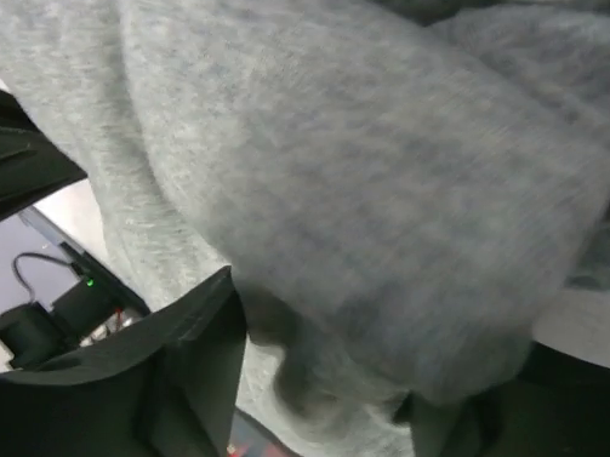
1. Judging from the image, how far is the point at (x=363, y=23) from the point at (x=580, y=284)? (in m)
0.07
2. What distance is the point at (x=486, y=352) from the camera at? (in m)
0.07
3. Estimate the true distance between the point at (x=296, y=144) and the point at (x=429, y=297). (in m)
0.04
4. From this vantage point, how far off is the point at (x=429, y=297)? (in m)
0.08
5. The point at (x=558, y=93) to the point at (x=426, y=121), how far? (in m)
0.02
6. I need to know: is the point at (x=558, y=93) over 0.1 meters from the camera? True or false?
false
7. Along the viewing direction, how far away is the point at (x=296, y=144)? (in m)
0.09
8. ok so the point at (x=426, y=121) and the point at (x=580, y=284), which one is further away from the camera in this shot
point at (x=580, y=284)
